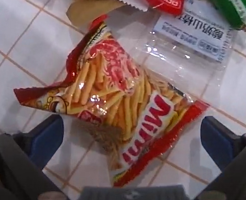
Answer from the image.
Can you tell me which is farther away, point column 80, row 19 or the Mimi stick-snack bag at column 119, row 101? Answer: point column 80, row 19
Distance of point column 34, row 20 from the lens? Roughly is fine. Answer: about 21 cm
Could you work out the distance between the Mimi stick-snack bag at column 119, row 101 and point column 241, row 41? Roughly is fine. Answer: about 12 cm
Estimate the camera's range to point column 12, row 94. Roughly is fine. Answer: about 20 cm
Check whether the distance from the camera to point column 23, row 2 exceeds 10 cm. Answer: yes
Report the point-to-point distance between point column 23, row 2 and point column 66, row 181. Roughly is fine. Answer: about 15 cm
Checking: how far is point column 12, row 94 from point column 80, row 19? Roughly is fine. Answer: about 8 cm
